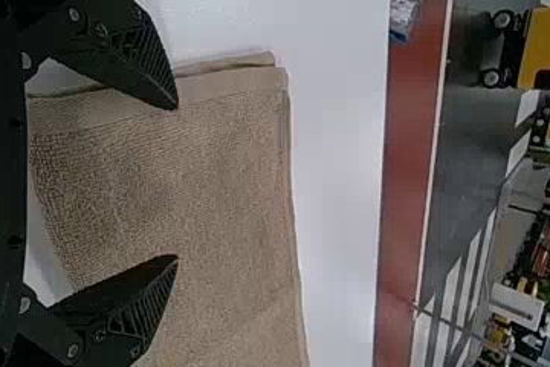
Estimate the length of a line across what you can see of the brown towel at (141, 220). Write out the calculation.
Physical span ~ 18.0 cm
Edge pixels: (46, 227), (293, 209)
Span in pixels = sqrt((293 - 46)**2 + (227 - 209)**2) = 248 px
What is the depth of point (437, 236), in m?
3.453
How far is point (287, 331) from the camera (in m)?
0.341
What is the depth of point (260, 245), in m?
0.281
